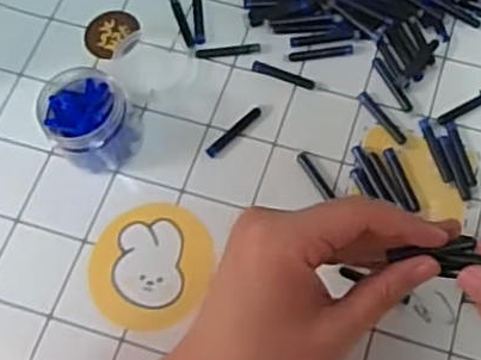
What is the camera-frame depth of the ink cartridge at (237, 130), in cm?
50.7
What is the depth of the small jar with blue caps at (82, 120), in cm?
48.4
